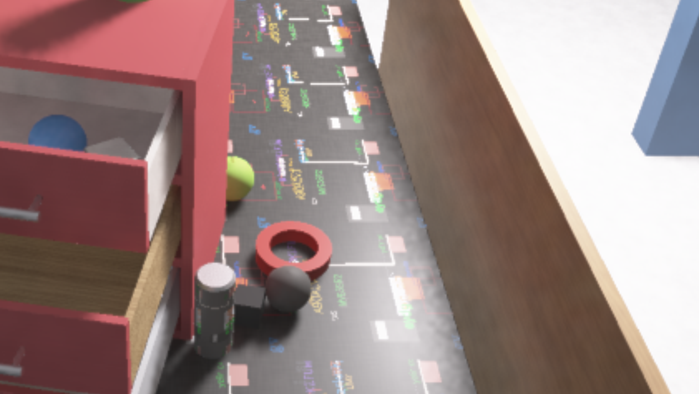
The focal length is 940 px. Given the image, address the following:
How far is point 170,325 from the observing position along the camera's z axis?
1.230 m

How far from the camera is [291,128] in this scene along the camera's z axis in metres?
1.712

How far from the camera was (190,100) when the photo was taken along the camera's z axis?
41.02 inches

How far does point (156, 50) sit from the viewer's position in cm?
106.7

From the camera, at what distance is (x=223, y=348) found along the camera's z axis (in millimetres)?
1249

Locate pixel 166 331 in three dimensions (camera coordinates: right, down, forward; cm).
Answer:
(-23.8, 17.5, 121.0)

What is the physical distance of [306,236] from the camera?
1.457m

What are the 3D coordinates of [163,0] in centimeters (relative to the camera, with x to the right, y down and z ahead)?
(-23.3, -24.5, 116.4)

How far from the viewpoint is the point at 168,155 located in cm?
105.4

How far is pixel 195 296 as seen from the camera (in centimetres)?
120.4
